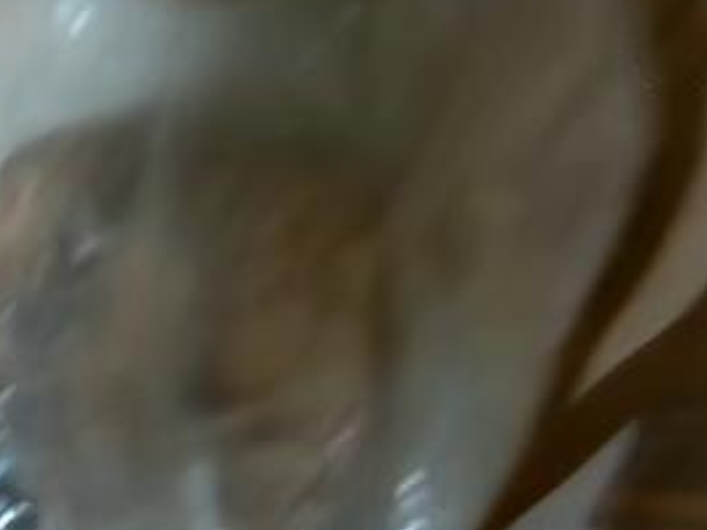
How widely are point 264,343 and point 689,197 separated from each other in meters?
0.05

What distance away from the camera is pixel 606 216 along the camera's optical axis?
0.10m

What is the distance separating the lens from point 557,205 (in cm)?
10.0

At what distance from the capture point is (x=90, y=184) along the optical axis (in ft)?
0.33

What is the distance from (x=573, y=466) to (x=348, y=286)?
0.03 metres

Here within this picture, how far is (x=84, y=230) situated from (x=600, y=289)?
2.33 inches

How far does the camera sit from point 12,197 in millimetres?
103

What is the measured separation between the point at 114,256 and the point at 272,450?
1.21 inches

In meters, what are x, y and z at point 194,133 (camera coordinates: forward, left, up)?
(0.100, 0.019, 0.015)

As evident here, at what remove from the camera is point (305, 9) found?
9.8cm

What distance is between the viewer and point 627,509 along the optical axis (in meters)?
0.11

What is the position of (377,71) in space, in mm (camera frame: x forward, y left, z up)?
(99, -2, 21)

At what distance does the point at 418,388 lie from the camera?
107mm

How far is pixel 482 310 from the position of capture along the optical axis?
10.4 centimetres

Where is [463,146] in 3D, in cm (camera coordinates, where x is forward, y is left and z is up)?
(10.0, -1.1, 1.3)

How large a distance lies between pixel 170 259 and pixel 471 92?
38 mm

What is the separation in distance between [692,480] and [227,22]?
7.3 cm

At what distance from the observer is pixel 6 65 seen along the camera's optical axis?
101 mm
